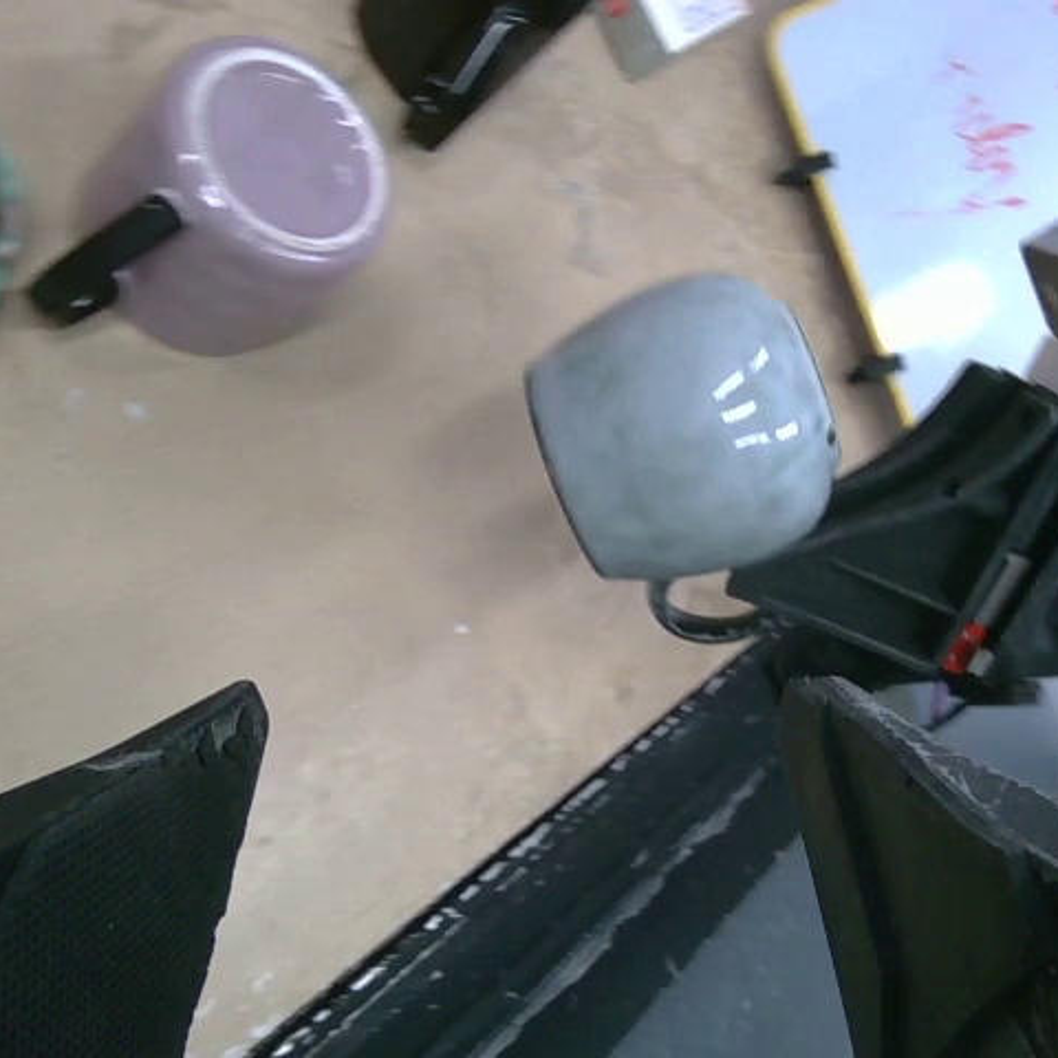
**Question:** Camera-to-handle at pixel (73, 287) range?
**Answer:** 29.8 centimeters

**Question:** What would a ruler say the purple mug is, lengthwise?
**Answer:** 11.3 centimeters

